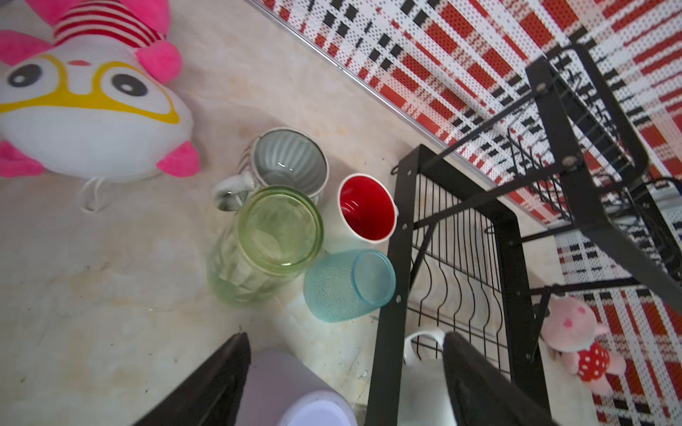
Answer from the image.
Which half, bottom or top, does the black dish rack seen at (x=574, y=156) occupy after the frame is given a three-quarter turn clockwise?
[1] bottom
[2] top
2
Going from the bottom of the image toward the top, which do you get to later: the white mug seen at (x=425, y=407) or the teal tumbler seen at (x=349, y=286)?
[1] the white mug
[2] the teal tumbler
2
